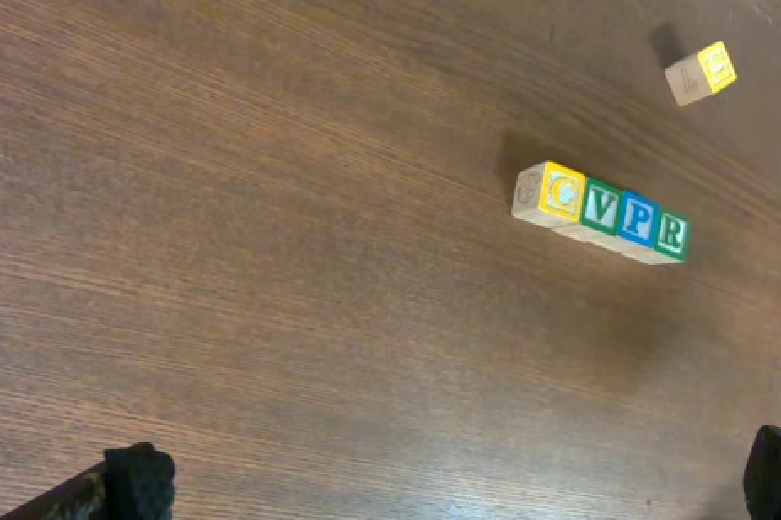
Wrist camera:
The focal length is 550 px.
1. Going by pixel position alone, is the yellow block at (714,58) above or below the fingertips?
above
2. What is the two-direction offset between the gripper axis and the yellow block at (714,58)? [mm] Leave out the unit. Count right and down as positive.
[193, -42]
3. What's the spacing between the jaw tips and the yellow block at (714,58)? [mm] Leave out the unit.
398
